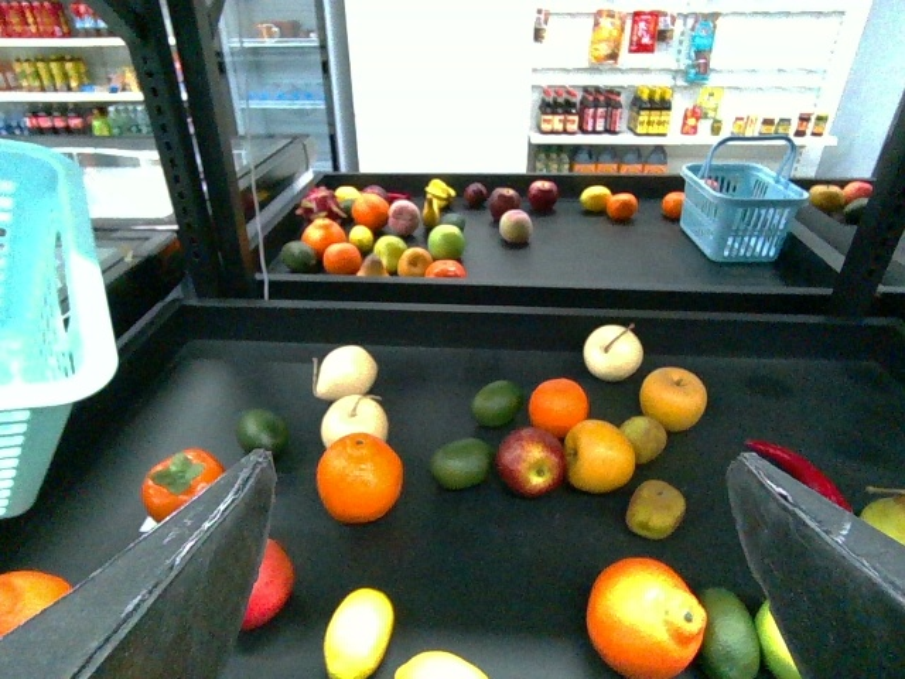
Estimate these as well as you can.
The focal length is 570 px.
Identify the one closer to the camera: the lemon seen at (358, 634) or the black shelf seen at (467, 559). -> lemon
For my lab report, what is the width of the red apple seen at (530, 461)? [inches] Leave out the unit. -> 3.3
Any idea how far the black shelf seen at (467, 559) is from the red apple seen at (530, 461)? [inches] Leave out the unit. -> 5.3
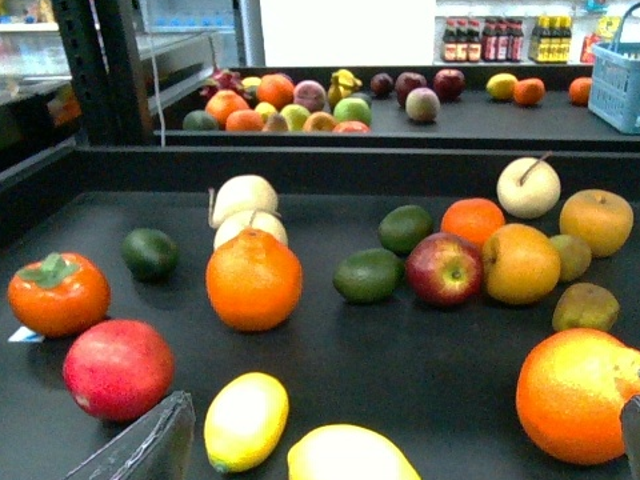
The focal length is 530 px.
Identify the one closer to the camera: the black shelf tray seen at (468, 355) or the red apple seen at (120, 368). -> red apple
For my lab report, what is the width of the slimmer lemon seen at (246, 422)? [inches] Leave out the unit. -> 2.5
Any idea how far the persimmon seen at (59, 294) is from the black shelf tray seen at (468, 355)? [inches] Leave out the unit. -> 16.2
